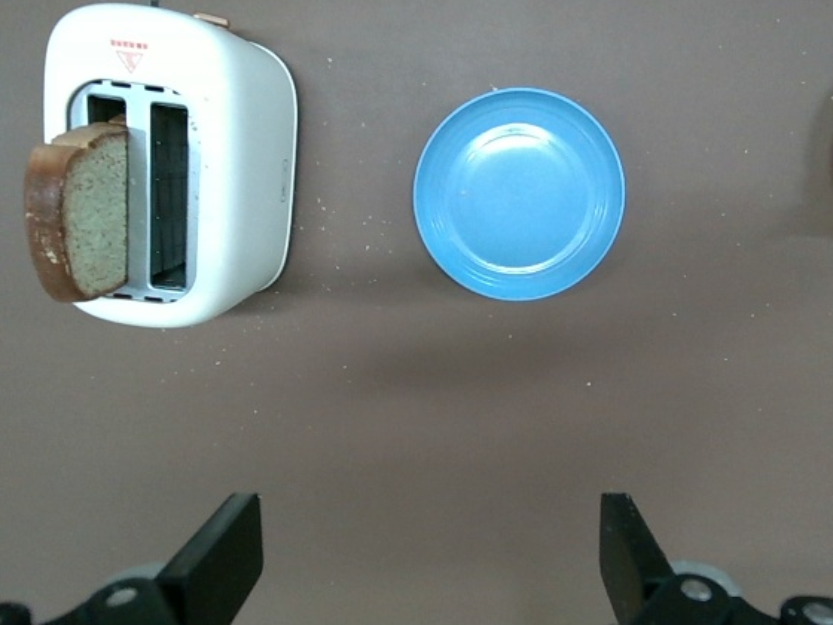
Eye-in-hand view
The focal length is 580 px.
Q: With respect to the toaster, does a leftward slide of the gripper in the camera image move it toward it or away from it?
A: Toward it.
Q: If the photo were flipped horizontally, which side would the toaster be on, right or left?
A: Right.
